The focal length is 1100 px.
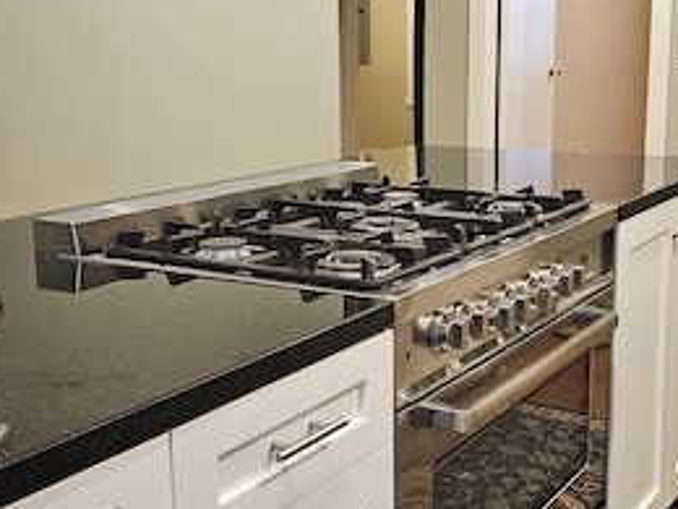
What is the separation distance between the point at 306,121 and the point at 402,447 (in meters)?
2.74

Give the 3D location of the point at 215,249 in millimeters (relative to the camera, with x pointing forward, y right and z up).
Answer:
(1634, -181, 8)

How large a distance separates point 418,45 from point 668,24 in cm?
162

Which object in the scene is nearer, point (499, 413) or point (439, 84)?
point (499, 413)

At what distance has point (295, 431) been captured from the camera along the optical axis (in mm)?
1233

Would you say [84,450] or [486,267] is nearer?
[84,450]

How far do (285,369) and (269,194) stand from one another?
967 millimetres

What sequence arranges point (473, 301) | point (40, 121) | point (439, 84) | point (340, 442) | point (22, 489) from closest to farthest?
point (22, 489) < point (340, 442) < point (473, 301) < point (40, 121) < point (439, 84)

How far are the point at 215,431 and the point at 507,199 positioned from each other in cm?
105

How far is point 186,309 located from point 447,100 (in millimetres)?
4230

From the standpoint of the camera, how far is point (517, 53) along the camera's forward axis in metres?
5.40

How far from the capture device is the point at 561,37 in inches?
246

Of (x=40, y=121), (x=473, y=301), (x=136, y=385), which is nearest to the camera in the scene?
(x=136, y=385)

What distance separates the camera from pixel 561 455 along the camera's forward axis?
77.9 inches

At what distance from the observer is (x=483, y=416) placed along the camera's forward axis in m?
1.58

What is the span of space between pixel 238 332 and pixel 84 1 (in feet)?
7.06

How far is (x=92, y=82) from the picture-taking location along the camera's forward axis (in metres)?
3.18

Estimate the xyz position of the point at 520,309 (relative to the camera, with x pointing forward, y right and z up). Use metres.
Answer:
(1.67, 0.28, -0.08)

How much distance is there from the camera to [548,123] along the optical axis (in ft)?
19.4

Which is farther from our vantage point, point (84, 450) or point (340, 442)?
point (340, 442)

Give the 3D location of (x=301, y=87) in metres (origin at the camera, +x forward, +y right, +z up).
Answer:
(4.03, -0.13, 0.61)

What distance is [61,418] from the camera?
38.3 inches

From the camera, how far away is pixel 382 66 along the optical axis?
776cm
